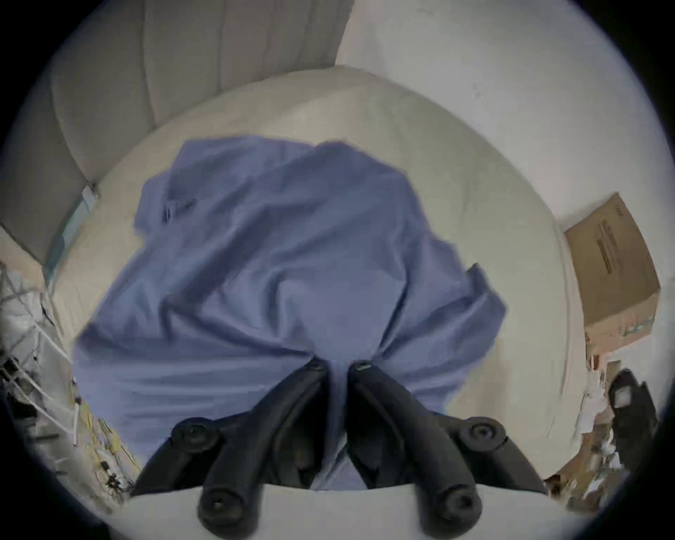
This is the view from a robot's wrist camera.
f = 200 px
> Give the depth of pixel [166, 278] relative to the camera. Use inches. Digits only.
5.1
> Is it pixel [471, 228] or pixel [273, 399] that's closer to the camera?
pixel [273, 399]
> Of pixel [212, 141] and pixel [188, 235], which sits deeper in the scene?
pixel [212, 141]
